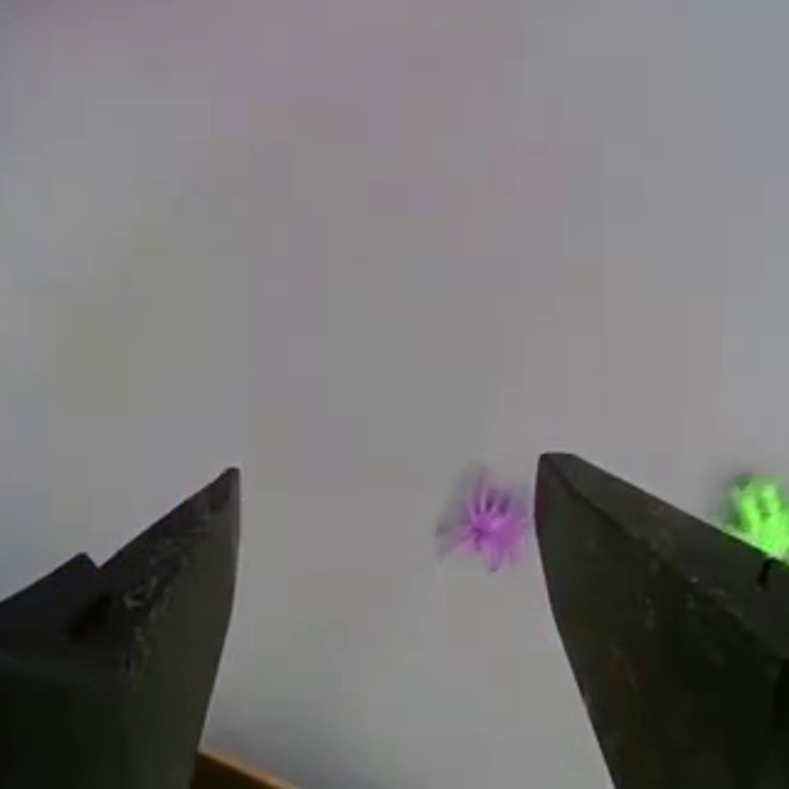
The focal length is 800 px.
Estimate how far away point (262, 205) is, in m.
0.224
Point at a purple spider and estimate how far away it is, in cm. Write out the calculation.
Position in the image: (489, 528)
Endpoints: (475, 550), (509, 487)
Apparent span = √((509 − 475)² + (550 − 487)²) = 72 px
Actual span ≈ 2.3 cm
Depth = focal length × actual span ÷ apparent span = 800 × 2.3 ÷ 72 = 25.6 cm
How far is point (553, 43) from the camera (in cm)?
21.9
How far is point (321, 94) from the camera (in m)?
0.218
